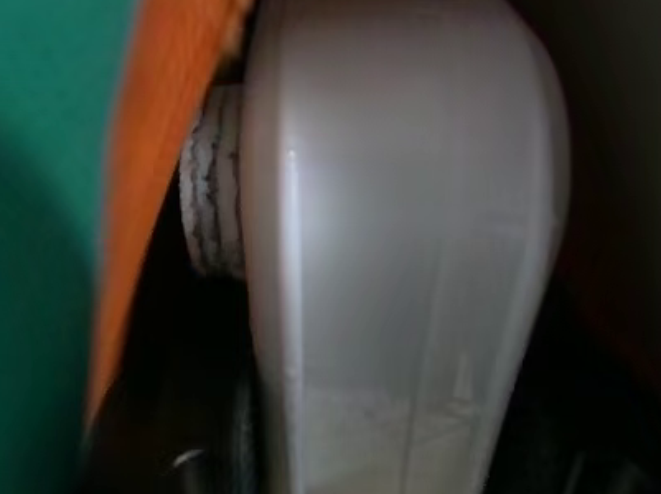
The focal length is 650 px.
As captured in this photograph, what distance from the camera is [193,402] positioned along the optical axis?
58 mm

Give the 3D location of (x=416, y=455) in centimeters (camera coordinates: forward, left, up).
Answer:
(6.4, -0.8, -2.0)

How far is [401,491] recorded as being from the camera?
6.6 centimetres

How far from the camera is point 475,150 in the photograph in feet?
0.178

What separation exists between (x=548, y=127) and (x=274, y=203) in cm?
2.4

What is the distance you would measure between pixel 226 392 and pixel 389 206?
0.073 feet

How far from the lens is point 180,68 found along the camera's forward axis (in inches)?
2.36

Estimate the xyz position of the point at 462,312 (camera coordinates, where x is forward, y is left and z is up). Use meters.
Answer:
(0.057, -0.011, -0.006)

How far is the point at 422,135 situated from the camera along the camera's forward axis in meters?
0.054

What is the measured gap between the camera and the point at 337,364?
0.189 ft

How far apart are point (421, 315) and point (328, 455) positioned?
0.68 inches

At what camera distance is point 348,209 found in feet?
0.175

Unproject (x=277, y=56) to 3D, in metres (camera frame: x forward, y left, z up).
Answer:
(0.054, 0.004, 0.016)

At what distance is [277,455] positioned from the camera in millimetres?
64

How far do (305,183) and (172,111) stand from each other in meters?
0.017

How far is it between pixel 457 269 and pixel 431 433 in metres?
0.017

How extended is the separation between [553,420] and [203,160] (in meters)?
0.040

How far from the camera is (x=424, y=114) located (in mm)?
54
